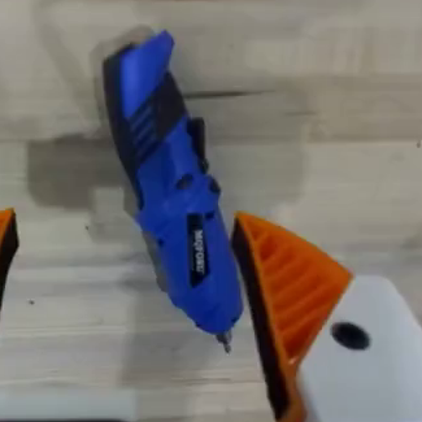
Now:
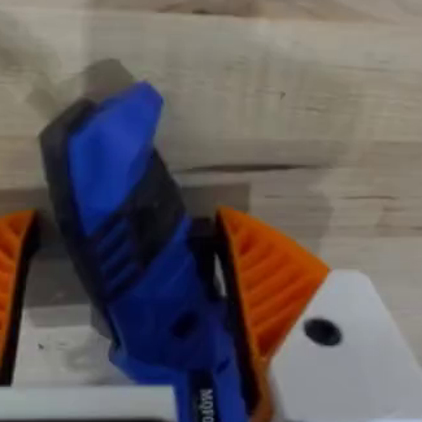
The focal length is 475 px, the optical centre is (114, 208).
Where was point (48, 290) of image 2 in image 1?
[92, 184]
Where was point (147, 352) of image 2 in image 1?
[155, 202]
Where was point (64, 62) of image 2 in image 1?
[99, 31]
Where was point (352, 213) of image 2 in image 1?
[290, 125]
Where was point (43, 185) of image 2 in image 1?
[88, 109]
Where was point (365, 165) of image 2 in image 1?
[294, 91]
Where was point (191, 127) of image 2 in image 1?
[177, 68]
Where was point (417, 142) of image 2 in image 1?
[326, 73]
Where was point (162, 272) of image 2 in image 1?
[161, 145]
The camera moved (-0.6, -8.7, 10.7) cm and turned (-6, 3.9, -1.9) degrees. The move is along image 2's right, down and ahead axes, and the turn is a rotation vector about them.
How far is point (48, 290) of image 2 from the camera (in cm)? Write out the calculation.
Same point in image 1: (92, 184)
Lens distortion: small
Without the rotation = (92, 184) rotated by (6, -3.9, 1.9) degrees = (61, 132)
Shift in y = 132 − 290 = -158 px
Pixels from centre = 132 − 208 = -76 px
Depth = (focal length × move down − pixels from centre × move ahead) ÷ shift = (475 × (-8.7) − (-76) × 10.7) ÷ (-158) = (-4132.5 − (-813.2)) ÷ (-158) = -3319.3 ÷ (-158) = 21.0 cm
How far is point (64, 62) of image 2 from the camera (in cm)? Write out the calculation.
Same point in image 1: (99, 31)
Lens distortion: small
Without the rotation = (99, 31) rotated by (6, -3.9, 1.9) degrees = (72, -30)
Shift in y = -30 − 62 = -92 px
Pixels from centre = -30 − 208 = -238 px
Depth = (focal length × move down − pixels from centre × move ahead) ÷ shift = (475 × (-8.7) − (-238) × 10.7) ÷ (-92) = (-4132.5 − (-2546.6)) ÷ (-92) = -1585.9 ÷ (-92) = 17.2 cm
